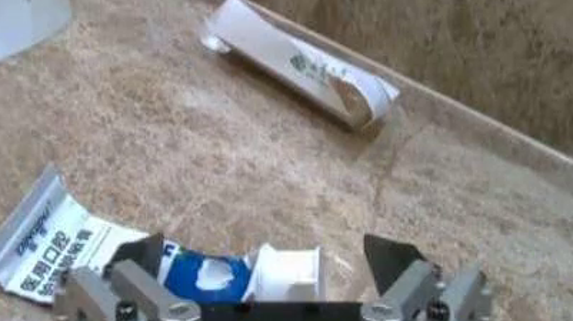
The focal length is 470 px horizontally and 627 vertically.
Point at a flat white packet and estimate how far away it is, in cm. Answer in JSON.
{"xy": [300, 73], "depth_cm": 35.9}
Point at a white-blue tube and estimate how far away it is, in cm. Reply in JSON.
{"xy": [73, 243], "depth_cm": 23.2}
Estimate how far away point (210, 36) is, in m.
0.449
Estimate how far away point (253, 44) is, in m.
0.382
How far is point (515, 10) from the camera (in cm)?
38.4
